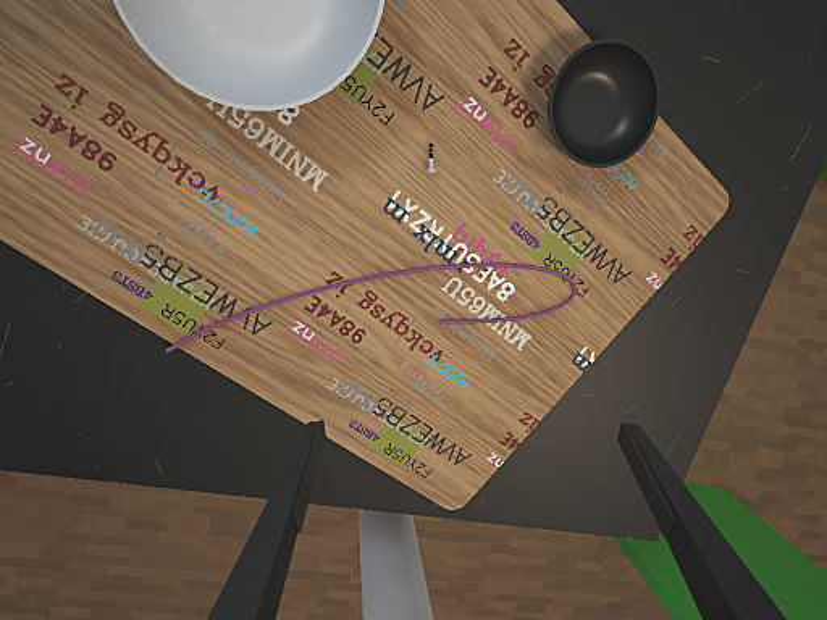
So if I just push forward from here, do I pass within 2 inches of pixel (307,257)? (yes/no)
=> No.
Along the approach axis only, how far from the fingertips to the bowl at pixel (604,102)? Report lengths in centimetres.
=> 32.2 centimetres.
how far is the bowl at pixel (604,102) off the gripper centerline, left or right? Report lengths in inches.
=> It's 5.1 inches to the right.
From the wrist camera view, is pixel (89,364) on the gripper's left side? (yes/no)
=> Yes.
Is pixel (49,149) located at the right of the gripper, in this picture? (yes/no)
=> No.
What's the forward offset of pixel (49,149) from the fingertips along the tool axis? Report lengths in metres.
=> Around 0.247 metres forward.
